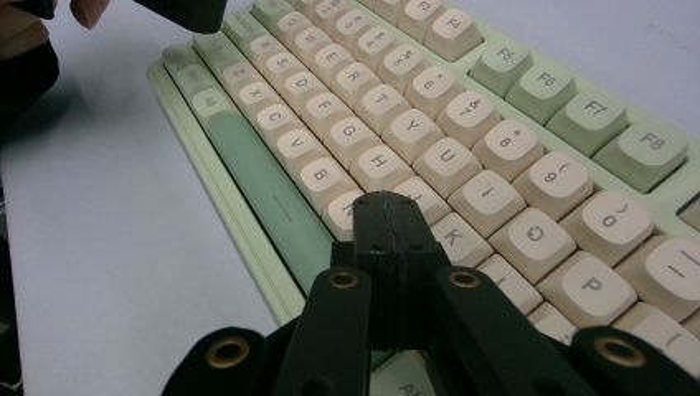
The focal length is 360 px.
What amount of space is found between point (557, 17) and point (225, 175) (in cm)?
20.0

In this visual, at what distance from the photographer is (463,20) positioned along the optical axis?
150mm

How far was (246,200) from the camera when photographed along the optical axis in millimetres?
138

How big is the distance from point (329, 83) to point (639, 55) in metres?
0.155

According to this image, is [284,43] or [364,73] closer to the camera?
[364,73]

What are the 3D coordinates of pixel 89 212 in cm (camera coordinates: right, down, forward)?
(-12.8, 0.7, 17.5)

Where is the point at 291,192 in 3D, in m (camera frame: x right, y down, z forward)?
(-0.021, -0.002, 0.130)

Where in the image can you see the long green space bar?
[256,185]

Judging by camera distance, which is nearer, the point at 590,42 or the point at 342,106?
the point at 342,106

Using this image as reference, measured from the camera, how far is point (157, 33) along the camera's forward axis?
0.254m

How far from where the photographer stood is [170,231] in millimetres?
162

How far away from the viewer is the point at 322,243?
4.61 inches

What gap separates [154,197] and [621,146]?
190 mm

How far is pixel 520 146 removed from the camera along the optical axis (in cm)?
11.7

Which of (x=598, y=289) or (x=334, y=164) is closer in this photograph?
(x=598, y=289)

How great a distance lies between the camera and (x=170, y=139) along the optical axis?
194 millimetres

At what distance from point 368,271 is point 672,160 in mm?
100

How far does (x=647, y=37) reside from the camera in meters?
0.182
